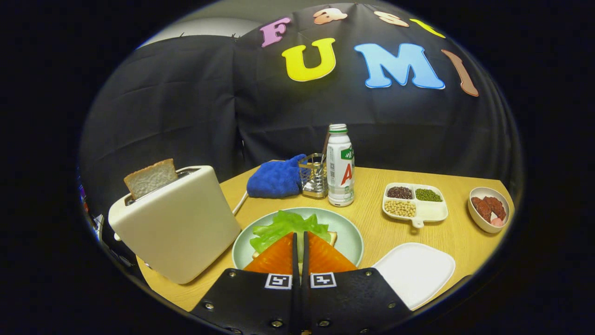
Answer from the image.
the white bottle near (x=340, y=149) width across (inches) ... 2
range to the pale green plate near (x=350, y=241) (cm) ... 21
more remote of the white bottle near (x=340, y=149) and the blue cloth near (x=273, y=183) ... blue cloth
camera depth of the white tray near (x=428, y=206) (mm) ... 240
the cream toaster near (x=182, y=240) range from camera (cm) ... 15
